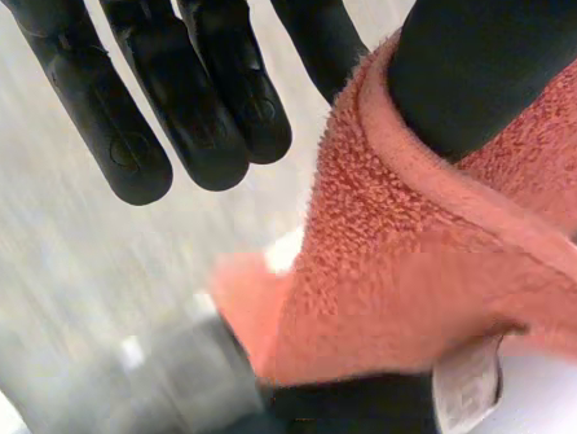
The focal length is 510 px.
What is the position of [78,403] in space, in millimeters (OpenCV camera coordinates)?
(-133, 118, 321)

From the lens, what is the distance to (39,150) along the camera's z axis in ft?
1.889

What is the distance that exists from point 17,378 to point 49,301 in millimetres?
105

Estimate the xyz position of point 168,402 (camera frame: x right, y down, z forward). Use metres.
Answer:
(-0.068, 0.104, 0.289)

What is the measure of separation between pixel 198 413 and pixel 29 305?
1.303 ft

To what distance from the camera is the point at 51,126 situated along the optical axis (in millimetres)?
574

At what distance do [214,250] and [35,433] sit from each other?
36.2 centimetres

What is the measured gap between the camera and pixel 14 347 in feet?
2.000

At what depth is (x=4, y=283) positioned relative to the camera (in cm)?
59.3

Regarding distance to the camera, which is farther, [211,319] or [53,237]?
[53,237]

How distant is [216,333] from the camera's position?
14.62 inches

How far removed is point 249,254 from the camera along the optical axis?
0.667 metres

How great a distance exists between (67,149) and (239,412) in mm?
408

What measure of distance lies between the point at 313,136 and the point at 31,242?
370mm

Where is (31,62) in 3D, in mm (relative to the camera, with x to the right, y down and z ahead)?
(-289, -174, 555)

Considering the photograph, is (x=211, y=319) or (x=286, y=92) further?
(x=286, y=92)

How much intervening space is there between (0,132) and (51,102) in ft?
0.213

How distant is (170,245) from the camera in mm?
638

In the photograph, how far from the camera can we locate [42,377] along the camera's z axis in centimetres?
62.5

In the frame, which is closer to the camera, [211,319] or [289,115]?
[211,319]

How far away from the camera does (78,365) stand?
2.081 feet
